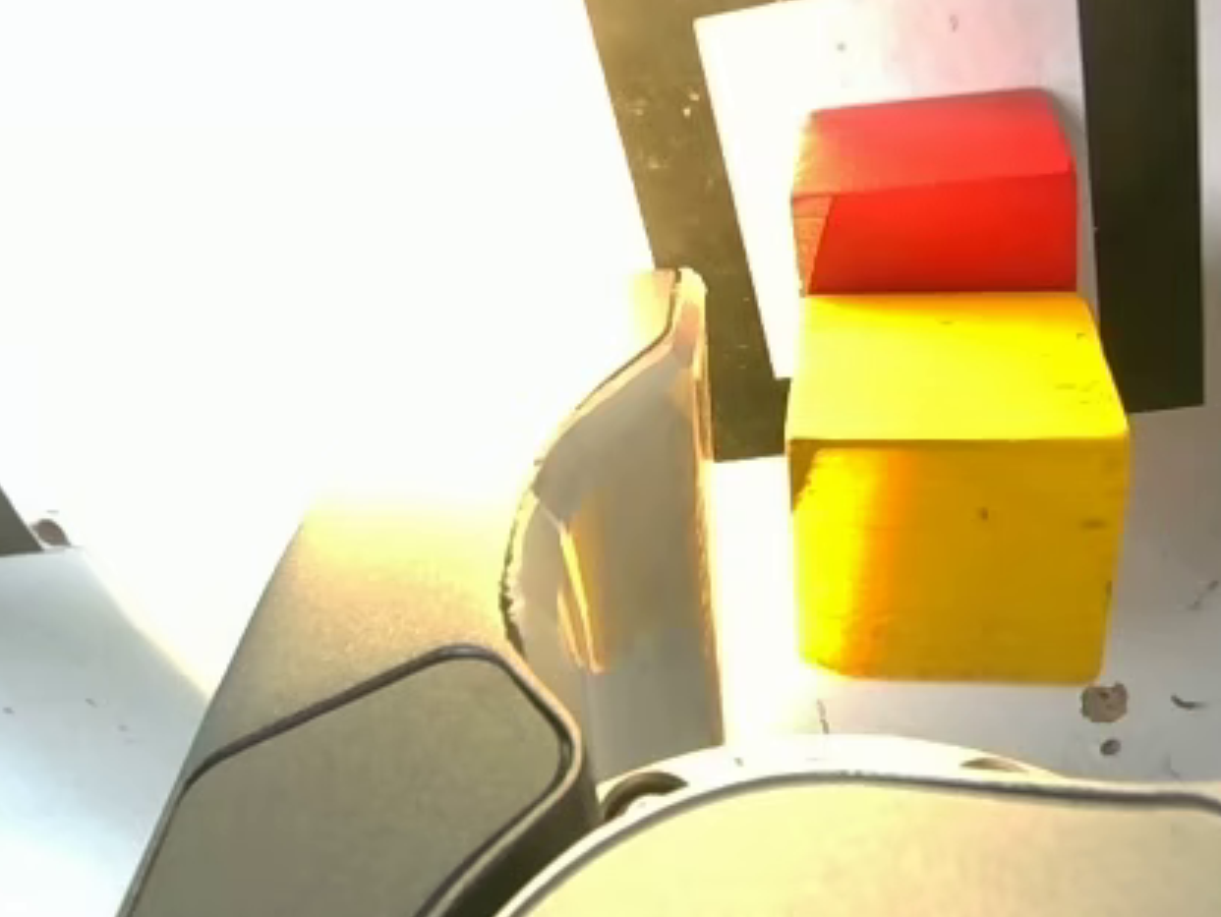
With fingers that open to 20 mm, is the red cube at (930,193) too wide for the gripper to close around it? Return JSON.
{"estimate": true}
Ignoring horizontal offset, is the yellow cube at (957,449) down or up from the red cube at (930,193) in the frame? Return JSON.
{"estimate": "down"}
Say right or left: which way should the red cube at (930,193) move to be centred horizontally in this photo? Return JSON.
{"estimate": "left"}
